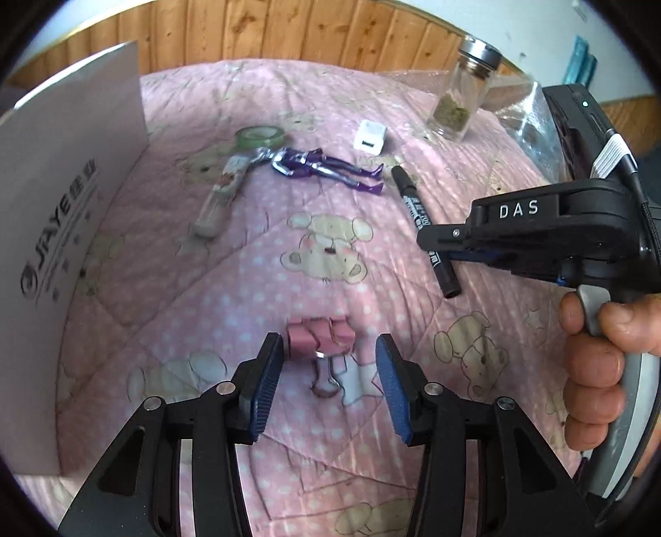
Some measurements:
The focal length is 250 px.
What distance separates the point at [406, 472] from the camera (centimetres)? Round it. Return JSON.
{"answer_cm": 10}

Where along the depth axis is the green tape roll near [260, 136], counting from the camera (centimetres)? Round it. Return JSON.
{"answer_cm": 21}

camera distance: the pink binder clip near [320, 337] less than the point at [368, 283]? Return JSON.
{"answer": true}

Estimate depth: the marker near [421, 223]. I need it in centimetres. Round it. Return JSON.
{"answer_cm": 18}

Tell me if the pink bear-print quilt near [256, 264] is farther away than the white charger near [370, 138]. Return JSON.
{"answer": false}

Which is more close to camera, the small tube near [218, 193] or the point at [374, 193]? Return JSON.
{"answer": "small tube near [218, 193]"}

